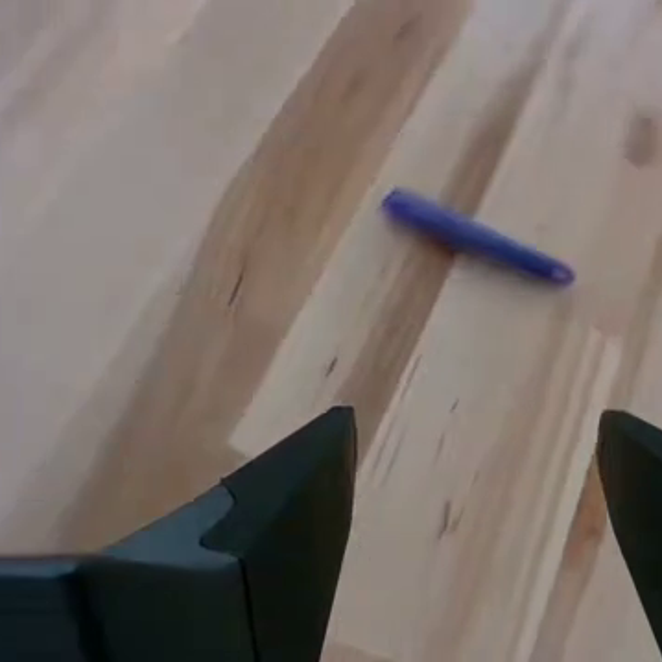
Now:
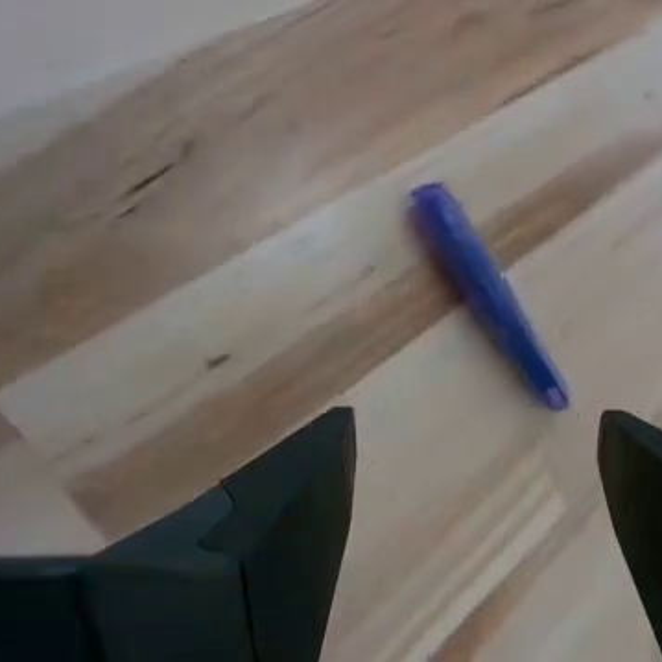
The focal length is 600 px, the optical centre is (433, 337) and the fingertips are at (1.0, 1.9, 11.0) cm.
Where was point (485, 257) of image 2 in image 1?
[454, 217]
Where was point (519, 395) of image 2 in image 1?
[533, 288]
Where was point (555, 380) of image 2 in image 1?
[553, 264]
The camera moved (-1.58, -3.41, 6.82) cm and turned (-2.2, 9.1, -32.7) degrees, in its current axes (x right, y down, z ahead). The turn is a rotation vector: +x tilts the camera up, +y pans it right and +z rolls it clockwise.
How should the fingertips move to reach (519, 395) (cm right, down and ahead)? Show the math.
In image 1: (533, 288)
Lens distortion: small
With the camera's turn undone = (533, 288) rotated by (2.2, -9.1, 32.7) degrees = (459, 302)
Shift in y = 302 - 395 = -93 px
Pixels from centre = 302 - 337 = -35 px
Depth = (focal length * move down - pixels from centre * move ahead) / shift = (600 * (-3.41) - (-35) * 6.82) / (-93) = (-2046 - (-238.7)) / (-93) = -1807.3 / (-93) = 19.4 cm
Right of the camera = (x - centre x) * depth / focal length = (519 - 433) * 19.4 / 600 = 2.8 cm
Down from the camera = (y - centre y) * depth / focal length = (395 - 337) * 19.4 / 600 = 1.9 cm
Offset = (right, down, depth) - fingertips = (2.8, 1.9, 19.4) - (1.0, 1.9, 11.0) = (1.8, 0.0, 8.4) cm
Between the fingers? no
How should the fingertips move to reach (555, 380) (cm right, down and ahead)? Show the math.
In image 1: (553, 264)
Lens distortion: small
With the camera's turn undone = (553, 264) rotated by (2.2, -9.1, 32.7) degrees = (488, 293)
Shift in y = 293 - 380 = -87 px
Pixels from centre = 293 - 337 = -44 px
Depth = (focal length * move down - pixels from centre * move ahead) / shift = (600 * (-3.41) - (-44) * 6.82) / (-87) = (-2046 - (-300.08)) / (-87) = -1745.92 / (-87) = 20.1 cm
Right of the camera = (x - centre x) * depth / focal length = (555 - 433) * 20.1 / 600 = 4.1 cm
Down from the camera = (y - centre y) * depth / focal length = (380 - 337) * 20.1 / 600 = 1.4 cm
Offset = (right, down, depth) - fingertips = (4.1, 1.4, 20.1) - (1.0, 1.9, 11.0) = (3.1, -0.5, 9.1) cm
Between the fingers? no
